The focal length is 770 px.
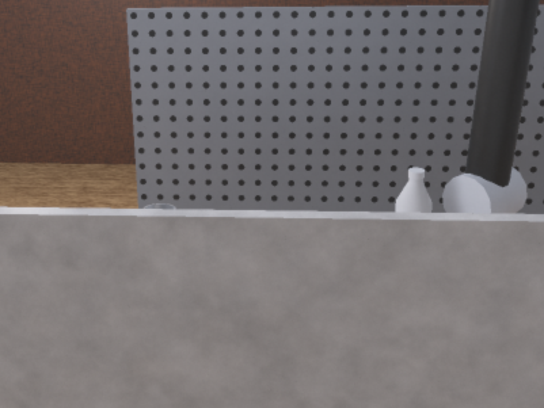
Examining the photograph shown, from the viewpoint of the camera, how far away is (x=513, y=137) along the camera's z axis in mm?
1444

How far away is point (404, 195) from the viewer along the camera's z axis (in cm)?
147.4

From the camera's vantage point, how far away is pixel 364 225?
83.6 cm

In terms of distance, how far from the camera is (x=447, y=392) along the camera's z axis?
916 millimetres

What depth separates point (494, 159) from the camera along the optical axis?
4.759 feet

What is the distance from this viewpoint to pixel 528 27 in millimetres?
1356

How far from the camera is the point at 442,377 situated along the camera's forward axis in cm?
90.9
